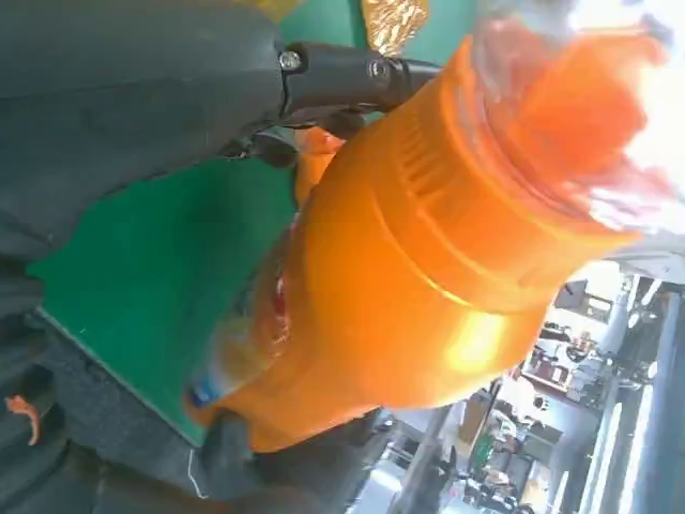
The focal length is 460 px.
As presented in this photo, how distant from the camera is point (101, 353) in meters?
0.28

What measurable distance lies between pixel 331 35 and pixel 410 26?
134mm

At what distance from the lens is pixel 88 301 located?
0.26 meters

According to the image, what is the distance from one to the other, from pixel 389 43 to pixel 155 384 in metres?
0.37

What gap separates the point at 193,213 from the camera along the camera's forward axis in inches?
12.33

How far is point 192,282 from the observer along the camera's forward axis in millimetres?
329

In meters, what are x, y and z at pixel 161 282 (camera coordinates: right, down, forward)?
(-0.118, 0.016, 0.305)

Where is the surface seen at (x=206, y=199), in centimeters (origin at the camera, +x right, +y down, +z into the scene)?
(-9.3, -3.9, 32.0)

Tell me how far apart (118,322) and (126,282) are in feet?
0.08

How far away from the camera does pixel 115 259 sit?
0.27m

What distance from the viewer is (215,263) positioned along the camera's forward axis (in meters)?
0.35

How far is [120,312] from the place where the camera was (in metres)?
0.28

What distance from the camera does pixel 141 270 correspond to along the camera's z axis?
0.29 meters

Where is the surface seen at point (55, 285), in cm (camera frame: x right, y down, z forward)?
(-14.8, 1.5, 24.3)

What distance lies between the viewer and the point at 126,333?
291mm
